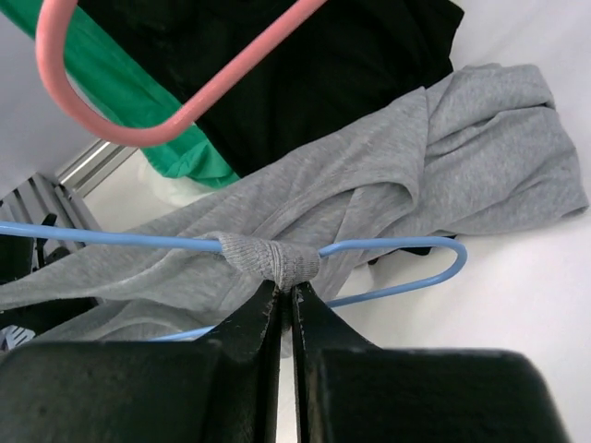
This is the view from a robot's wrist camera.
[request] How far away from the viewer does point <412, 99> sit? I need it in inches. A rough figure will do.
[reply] That's 12 in.
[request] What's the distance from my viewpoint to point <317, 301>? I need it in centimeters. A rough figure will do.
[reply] Depth: 11 cm.
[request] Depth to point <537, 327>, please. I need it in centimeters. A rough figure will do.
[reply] The camera is 29 cm from point <537, 327>.
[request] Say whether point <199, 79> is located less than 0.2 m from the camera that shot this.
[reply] nope
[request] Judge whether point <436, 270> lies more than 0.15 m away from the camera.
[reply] yep
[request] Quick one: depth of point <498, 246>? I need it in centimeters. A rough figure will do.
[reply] I'd estimate 33 cm.
